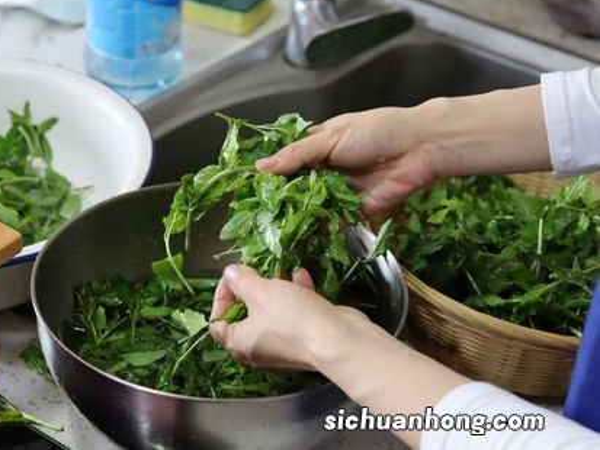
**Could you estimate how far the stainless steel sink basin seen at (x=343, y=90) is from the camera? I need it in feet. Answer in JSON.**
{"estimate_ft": 5.6}

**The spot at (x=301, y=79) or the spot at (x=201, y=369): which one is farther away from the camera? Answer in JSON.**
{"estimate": "spot at (x=301, y=79)"}

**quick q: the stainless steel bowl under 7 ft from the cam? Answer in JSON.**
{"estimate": true}

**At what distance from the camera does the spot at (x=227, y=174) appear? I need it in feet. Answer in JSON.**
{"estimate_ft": 4.0}

